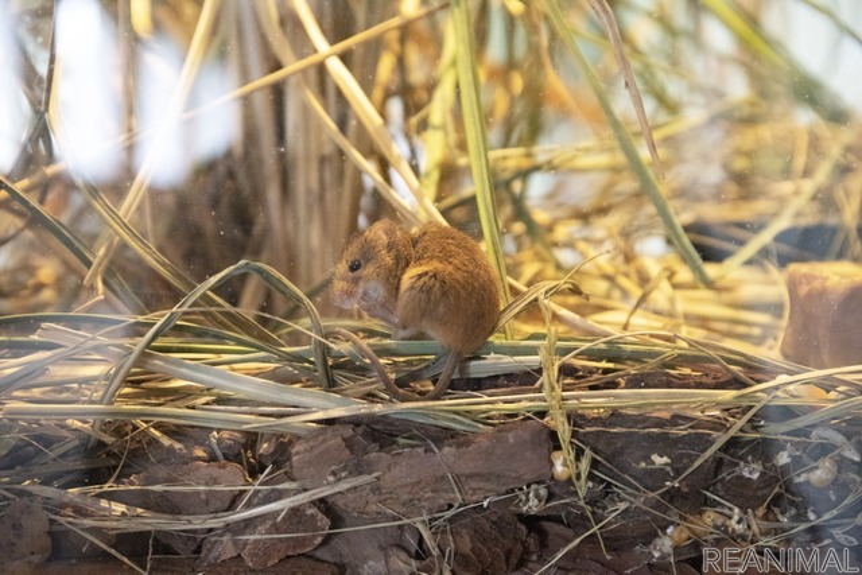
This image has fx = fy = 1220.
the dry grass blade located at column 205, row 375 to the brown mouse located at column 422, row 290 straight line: 65 mm
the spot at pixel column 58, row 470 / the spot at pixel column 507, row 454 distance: 120 mm
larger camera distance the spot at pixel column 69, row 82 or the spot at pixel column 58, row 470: The spot at pixel column 69, row 82
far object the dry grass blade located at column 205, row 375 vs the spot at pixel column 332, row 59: The spot at pixel column 332, row 59
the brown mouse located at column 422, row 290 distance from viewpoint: 327 mm
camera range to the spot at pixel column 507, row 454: 311 mm
